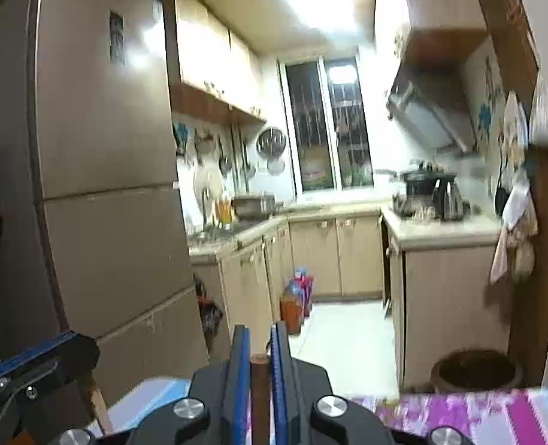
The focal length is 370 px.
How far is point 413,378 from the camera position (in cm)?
152.4

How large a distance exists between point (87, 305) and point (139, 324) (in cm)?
19.8

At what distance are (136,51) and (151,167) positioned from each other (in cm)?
38.8

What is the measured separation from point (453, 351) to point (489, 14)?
149.5cm

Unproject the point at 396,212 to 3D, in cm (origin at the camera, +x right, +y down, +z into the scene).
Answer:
(76.6, -7.0, 221.0)

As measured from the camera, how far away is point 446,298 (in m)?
1.435

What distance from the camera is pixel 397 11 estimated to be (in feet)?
4.978

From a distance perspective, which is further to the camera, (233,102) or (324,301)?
(324,301)

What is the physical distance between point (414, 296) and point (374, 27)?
95.36 inches

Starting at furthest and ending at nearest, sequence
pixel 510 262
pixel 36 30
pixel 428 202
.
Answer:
pixel 428 202, pixel 510 262, pixel 36 30

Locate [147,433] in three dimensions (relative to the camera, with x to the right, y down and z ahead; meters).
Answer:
(-0.026, 0.044, 0.065)

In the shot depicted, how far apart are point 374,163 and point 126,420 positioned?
10.437 ft

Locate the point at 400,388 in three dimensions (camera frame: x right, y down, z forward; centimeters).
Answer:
(62.5, 79.3, 157.9)

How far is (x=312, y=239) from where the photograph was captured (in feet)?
9.959

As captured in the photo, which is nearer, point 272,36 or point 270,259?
point 270,259

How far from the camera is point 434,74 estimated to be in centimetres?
190.7

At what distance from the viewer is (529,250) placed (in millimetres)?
1121

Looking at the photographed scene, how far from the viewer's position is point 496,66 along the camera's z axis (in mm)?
1304

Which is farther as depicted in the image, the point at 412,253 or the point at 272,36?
the point at 272,36

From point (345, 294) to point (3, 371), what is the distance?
10.072ft

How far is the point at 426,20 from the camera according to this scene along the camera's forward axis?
1311 millimetres

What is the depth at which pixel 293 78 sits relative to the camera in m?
3.413

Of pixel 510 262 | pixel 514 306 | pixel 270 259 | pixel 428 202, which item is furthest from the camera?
pixel 270 259
